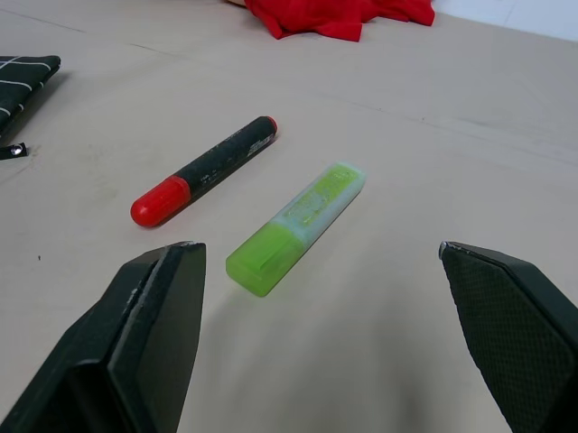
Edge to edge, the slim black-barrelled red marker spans 2 centimeters.
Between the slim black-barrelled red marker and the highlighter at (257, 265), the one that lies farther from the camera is the slim black-barrelled red marker.
